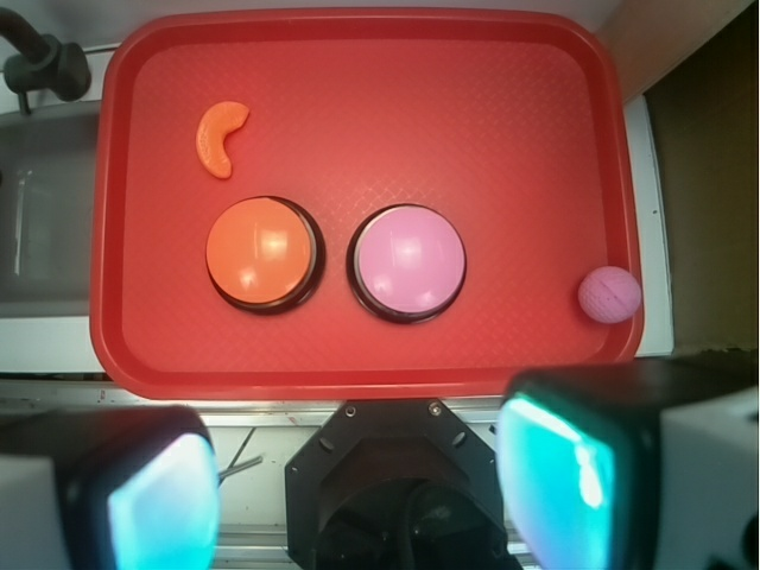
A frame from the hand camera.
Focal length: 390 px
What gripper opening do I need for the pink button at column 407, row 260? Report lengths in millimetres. About 82 millimetres
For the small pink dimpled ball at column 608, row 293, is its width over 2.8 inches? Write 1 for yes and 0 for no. 0
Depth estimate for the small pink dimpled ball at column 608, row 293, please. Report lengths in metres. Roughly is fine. About 0.26 metres
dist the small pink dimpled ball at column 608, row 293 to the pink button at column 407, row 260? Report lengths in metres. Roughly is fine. About 0.14 metres
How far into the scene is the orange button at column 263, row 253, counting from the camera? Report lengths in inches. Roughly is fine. About 10 inches
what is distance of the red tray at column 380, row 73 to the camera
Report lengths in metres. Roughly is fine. About 0.32 metres
